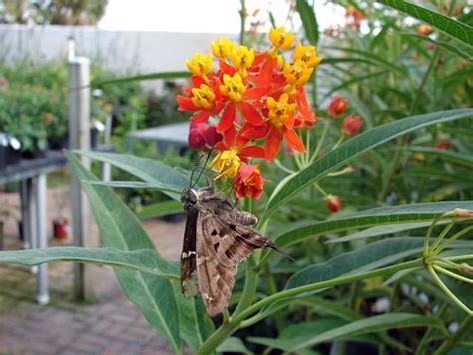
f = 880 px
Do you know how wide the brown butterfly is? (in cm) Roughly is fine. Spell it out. Three centimetres
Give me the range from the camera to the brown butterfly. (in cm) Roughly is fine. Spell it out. Twenty-five centimetres
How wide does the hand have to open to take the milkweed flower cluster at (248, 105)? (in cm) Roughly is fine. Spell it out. Five centimetres
